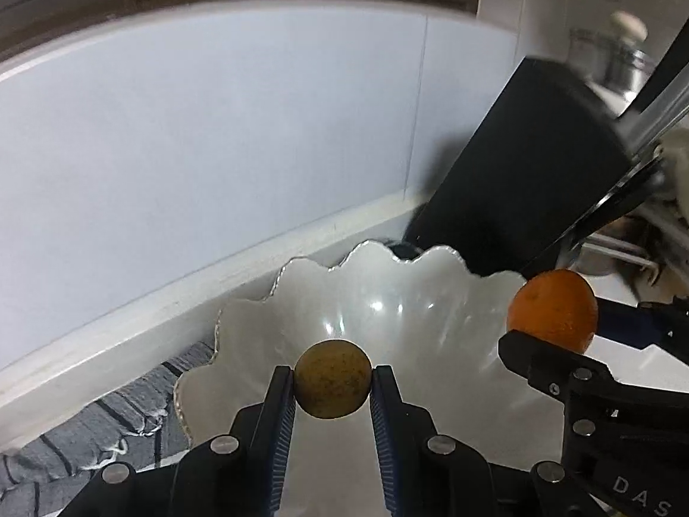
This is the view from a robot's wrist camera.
Q1. I'm wondering whether the small brownish-yellow round fruit at column 334, row 371 is less wide than 5 centimetres. Write 1 for yes and 0 for no.
A1. 1

